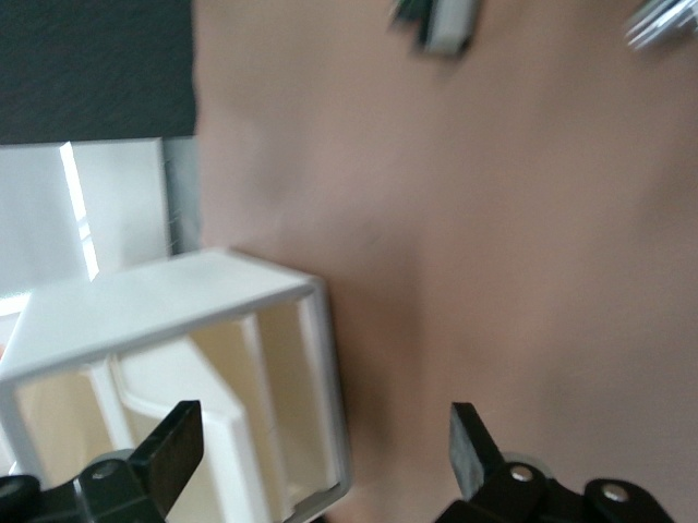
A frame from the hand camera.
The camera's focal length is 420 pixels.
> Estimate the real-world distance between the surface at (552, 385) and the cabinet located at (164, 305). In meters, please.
The distance is about 0.358 meters.
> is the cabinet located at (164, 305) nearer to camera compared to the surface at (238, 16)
yes
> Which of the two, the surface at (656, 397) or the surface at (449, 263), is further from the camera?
The surface at (449, 263) is farther.
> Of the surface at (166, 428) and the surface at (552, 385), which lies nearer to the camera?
The surface at (166, 428) is closest.
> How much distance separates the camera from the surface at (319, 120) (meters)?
The camera is 0.411 meters from the surface at (319, 120).
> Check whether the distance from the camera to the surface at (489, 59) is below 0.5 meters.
yes
